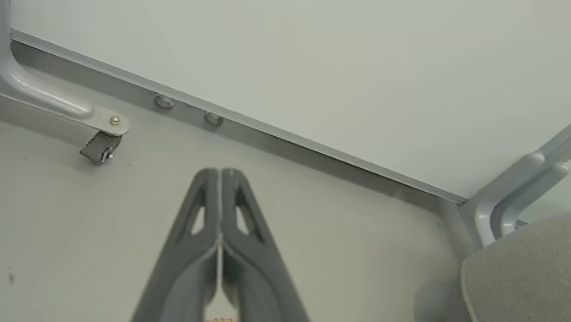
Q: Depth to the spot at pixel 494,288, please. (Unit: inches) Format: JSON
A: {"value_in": 24.3}
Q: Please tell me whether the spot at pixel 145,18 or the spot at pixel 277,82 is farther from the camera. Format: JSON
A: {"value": "spot at pixel 277,82"}
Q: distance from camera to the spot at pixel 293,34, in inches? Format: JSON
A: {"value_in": 24.9}
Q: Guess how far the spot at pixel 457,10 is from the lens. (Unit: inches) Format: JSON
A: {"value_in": 24.8}
